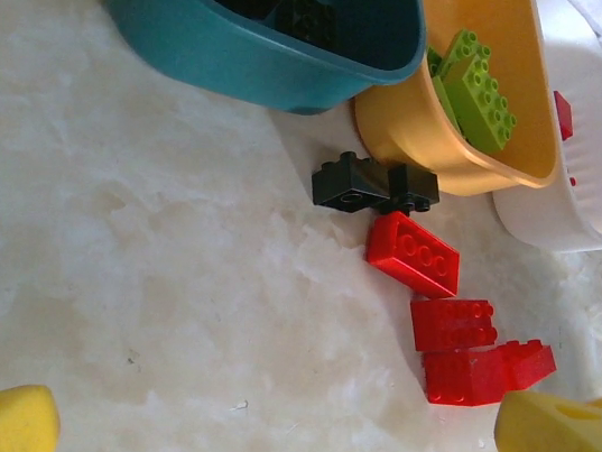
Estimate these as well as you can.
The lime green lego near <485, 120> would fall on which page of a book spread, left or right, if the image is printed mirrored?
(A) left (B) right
(A)
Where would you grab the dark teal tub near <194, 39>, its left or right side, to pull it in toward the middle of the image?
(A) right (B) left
(A)
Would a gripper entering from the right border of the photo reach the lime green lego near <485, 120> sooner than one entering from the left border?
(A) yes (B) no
(A)
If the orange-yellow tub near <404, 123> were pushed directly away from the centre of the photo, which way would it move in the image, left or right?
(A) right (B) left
(A)
